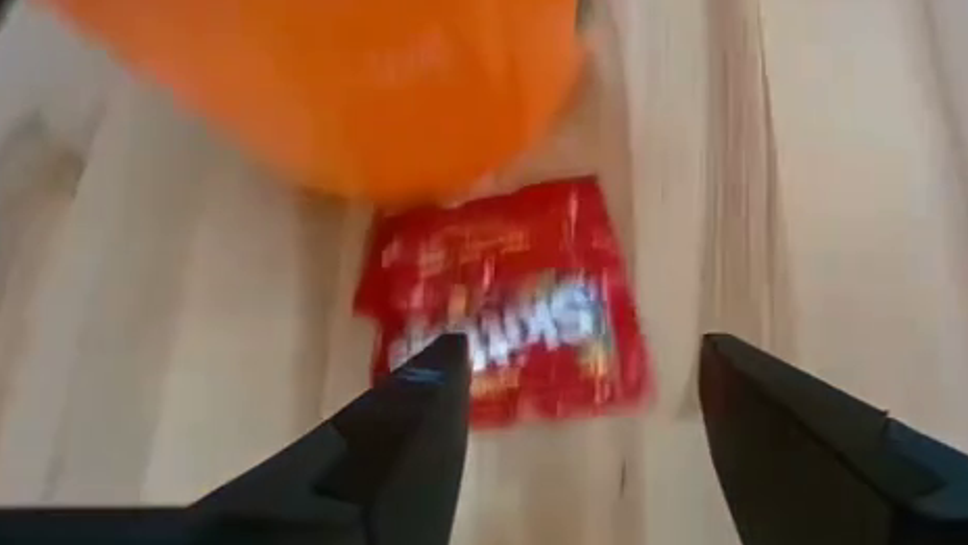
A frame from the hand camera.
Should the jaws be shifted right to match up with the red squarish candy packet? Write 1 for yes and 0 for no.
0

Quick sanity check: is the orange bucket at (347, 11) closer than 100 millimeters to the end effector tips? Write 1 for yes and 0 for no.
1

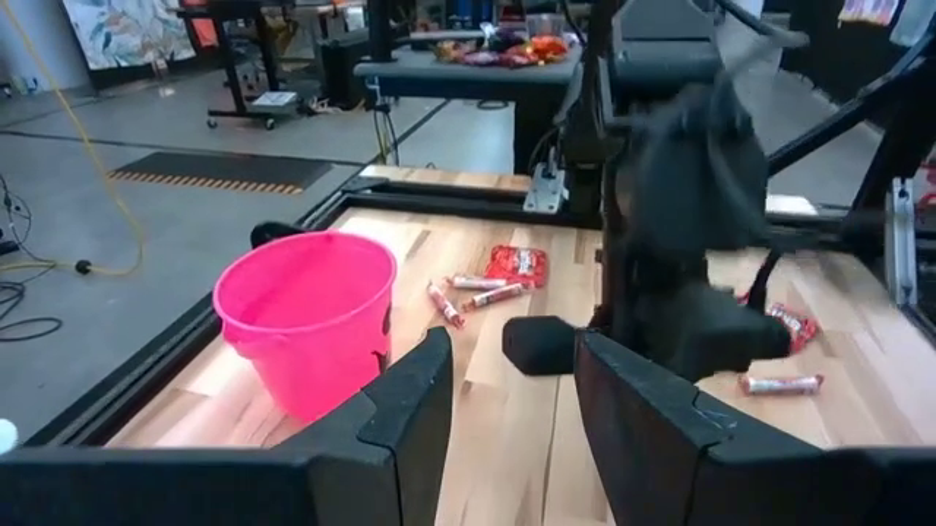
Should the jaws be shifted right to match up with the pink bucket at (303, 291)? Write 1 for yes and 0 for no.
0

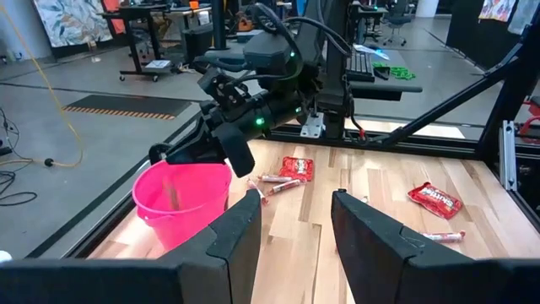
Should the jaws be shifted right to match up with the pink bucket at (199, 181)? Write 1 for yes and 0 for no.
0

